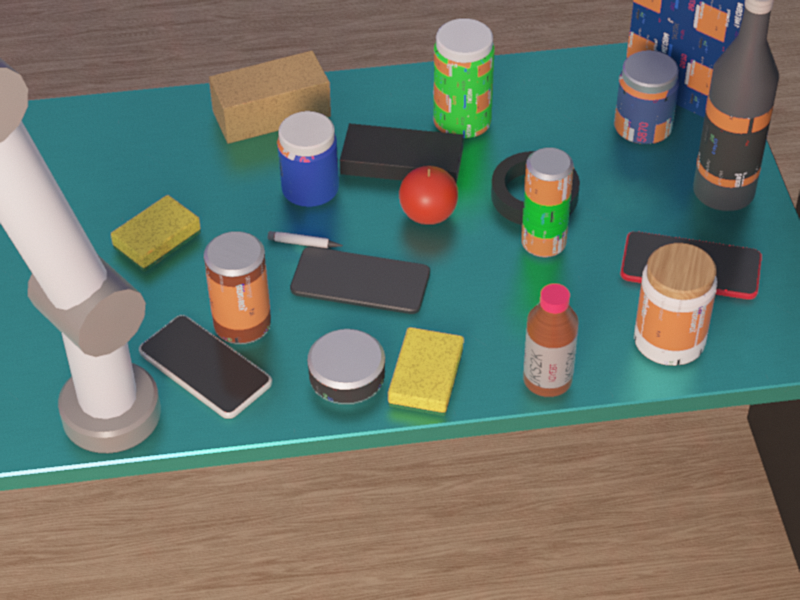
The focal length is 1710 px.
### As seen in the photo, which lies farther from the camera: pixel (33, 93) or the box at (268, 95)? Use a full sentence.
Seen from the camera, of pixel (33, 93) and the box at (268, 95) the further one is pixel (33, 93).

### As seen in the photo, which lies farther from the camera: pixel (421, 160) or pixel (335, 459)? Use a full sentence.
Seen from the camera, of pixel (421, 160) and pixel (335, 459) the further one is pixel (335, 459).

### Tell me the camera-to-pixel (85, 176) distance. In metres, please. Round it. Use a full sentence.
Pixel (85, 176) lies at roughly 2.1 meters from the camera.

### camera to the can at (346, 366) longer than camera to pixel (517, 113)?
No

